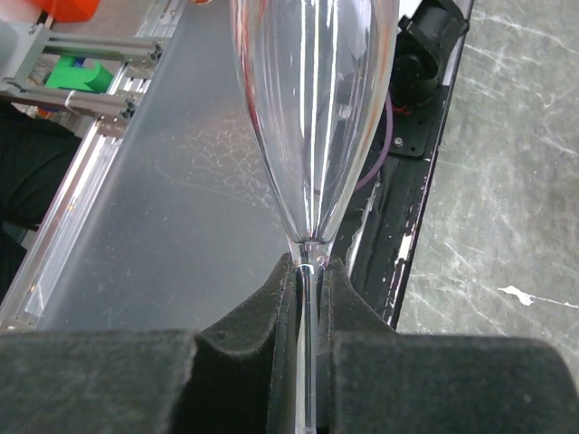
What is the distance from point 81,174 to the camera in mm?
695

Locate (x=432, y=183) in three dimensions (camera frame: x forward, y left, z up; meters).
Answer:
(0.485, -0.183, 0.042)

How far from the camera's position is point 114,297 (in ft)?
1.934

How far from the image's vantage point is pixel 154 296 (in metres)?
0.568

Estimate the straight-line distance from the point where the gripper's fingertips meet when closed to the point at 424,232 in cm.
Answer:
35.6

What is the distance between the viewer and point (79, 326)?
0.593 m

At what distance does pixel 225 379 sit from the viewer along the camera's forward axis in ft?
0.143

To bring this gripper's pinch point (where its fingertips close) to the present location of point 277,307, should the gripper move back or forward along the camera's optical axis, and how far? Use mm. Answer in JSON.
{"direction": "back", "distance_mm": 55}

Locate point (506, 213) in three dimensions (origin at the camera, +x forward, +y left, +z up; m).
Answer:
(0.443, -0.258, 0.004)

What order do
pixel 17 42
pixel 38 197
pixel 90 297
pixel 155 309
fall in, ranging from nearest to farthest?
pixel 155 309, pixel 90 297, pixel 17 42, pixel 38 197

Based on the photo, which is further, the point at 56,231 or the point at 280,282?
the point at 56,231

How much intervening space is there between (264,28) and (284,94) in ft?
0.068

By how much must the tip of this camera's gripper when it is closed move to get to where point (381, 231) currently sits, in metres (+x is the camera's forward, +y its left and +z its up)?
(0.338, -0.107, -0.001)

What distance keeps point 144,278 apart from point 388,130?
40.0 centimetres

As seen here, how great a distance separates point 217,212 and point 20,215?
1.883 feet

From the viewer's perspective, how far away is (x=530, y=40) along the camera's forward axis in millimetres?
501

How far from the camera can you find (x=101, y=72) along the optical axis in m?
0.747

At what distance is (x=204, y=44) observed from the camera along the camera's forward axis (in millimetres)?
696

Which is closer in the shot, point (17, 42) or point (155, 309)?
point (155, 309)

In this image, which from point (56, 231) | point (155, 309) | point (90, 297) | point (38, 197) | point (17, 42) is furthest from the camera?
point (38, 197)

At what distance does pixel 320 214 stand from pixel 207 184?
497mm

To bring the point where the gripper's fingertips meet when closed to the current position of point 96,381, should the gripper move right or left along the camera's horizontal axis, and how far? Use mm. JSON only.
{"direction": "left", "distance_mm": 25}

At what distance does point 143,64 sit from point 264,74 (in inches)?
27.49

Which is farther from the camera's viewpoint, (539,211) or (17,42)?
(17,42)

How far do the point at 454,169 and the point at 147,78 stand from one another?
54.7cm

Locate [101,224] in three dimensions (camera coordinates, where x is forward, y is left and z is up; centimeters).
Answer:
(64.3, 29.1, -1.2)

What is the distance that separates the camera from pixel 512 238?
1.418ft
